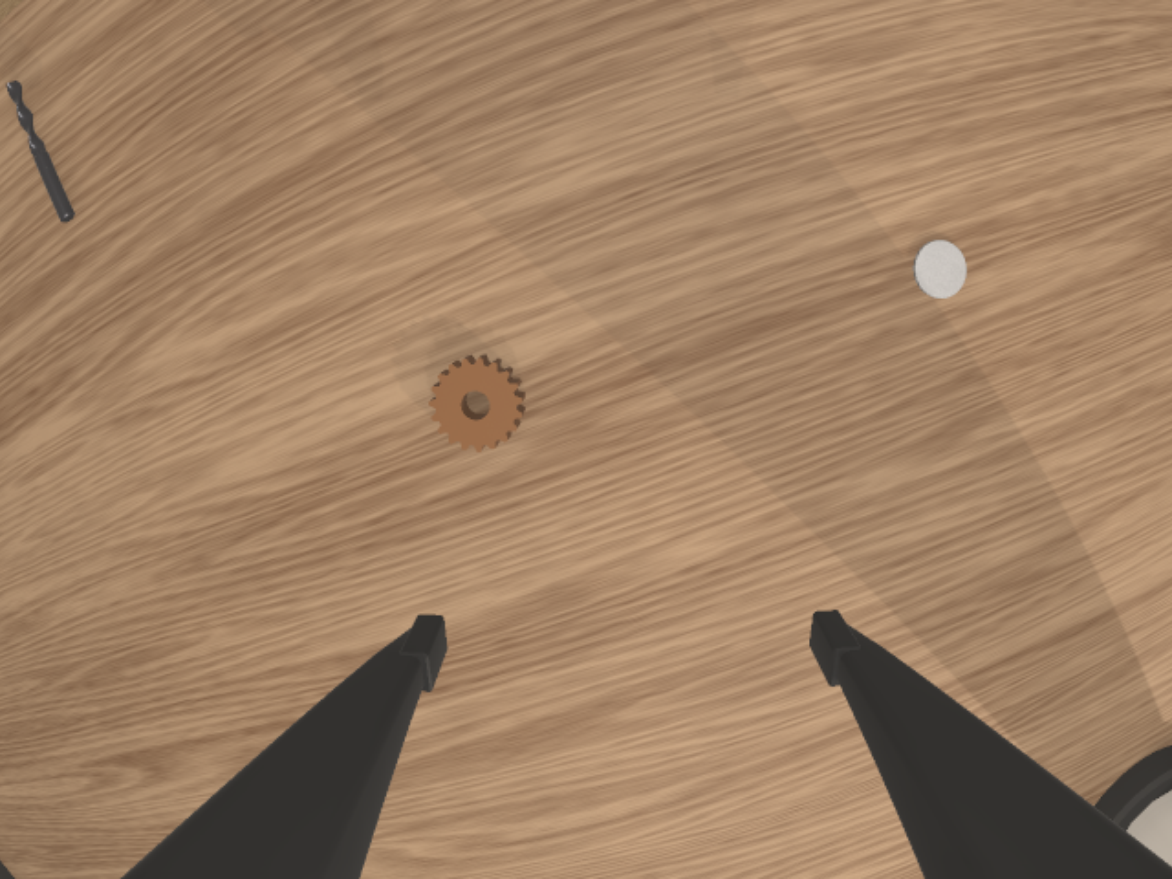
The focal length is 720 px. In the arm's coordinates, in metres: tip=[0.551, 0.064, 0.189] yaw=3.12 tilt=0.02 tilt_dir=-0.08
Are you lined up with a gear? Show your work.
Gear: at (467, 420)
Going straight down, the gripper lands at: (624, 490)
Error right in the image ~ -0.052 m
Error up in the image ~ 0.027 m
Image right, in the arm's axes = (cos(yaw), sin(yaw)) = (cos(3.12), sin(3.12)) = (-1.000, 0.022)
Image up, in the arm's axes = (-sin(yaw), cos(yaw)) = (-0.022, -1.000)
Move = error right * image right + error up * image up = -0.052 * (-1.000, 0.022) + 0.027 * (-0.022, -1.000) = (0.051, -0.028) m
Goal = tip + move = (0.551, 0.064) + (0.051, -0.028) = (0.602, 0.036) m
Length of the move = sqrt(0.051**2 + (-0.028)**2) = 0.058 m
Lined up (within 0.02 m)? 0.058 >= 0.02, so no
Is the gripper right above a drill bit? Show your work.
Drill bit: at (41, 156)
Going straight down, the gripper lands at: (624, 490)
Error right in the image ~ -0.233 m
Error up in the image ~ 0.136 m
Image right, in the arm's axes = (cos(yaw), sin(yaw)) = (cos(3.12), sin(3.12)) = (-1.000, 0.022)
Image up, in the arm's axes = (-sin(yaw), cos(yaw)) = (-0.022, -1.000)
Move = error right * image right + error up * image up = -0.233 * (-1.000, 0.022) + 0.136 * (-0.022, -1.000) = (0.230, -0.141) m
Goal = tip + move = (0.551, 0.064) + (0.230, -0.141) = (0.781, -0.077) m
Length of the move = sqrt(0.230**2 + (-0.141)**2) = 0.270 m
Lined up (within 0.02 m)? 0.270 >= 0.02, so no
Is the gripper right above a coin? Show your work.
Coin: at (940, 270)
Going straight down, the gripper lands at: (624, 490)
Error right in the image ~ 0.108 m
Error up in the image ~ 0.079 m
Image right, in the arm's axes = (cos(yaw), sin(yaw)) = (cos(3.12), sin(3.12)) = (-1.000, 0.022)
Image up, in the arm's axes = (-sin(yaw), cos(yaw)) = (-0.022, -1.000)
Move = error right * image right + error up * image up = 0.108 * (-1.000, 0.022) + 0.079 * (-0.022, -1.000) = (-0.110, -0.077) m
Goal = tip + move = (0.551, 0.064) + (-0.110, -0.077) = (0.441, -0.013) m
Length of the move = sqrt((-0.110)**2 + (-0.077)**2) = 0.134 m
Lined up (within 0.02 m)? 0.134 >= 0.02, so no
